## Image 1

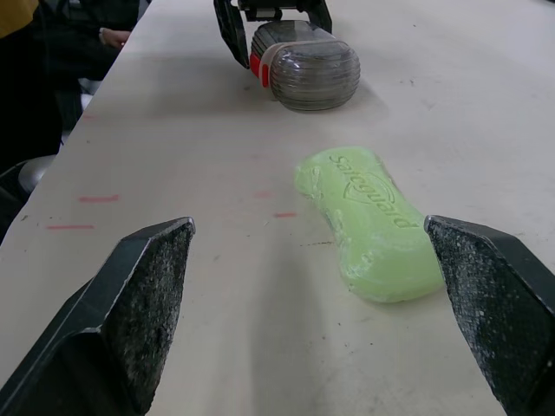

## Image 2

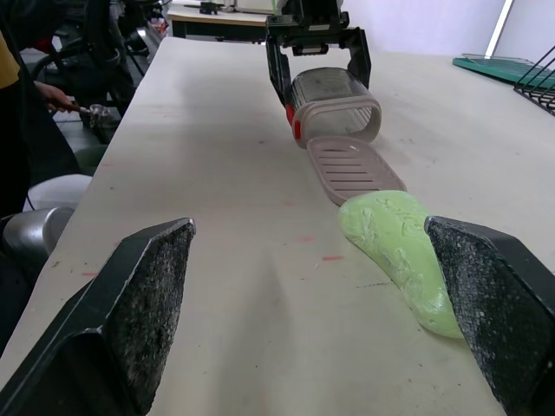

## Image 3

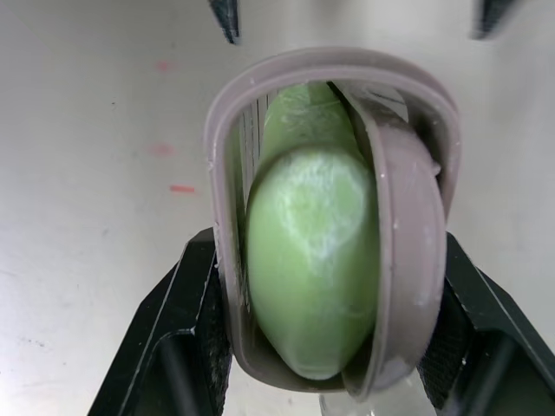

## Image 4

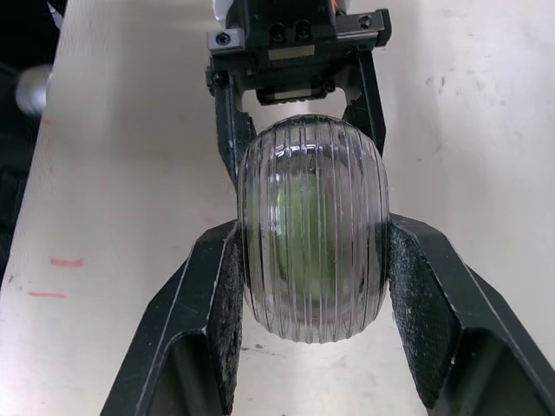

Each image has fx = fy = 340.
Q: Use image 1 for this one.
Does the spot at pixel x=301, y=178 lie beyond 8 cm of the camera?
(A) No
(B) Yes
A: B
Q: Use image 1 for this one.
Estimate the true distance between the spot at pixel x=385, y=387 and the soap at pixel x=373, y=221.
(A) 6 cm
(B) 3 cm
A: A
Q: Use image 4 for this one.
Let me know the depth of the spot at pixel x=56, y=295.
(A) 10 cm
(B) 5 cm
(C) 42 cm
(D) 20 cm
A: D
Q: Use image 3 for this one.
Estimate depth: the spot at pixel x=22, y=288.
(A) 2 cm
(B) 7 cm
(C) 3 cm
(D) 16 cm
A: D
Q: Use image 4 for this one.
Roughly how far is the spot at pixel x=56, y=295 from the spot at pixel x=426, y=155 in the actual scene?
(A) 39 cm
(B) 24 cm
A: B
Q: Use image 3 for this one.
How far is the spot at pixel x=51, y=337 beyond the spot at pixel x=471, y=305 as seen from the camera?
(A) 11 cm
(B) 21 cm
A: A
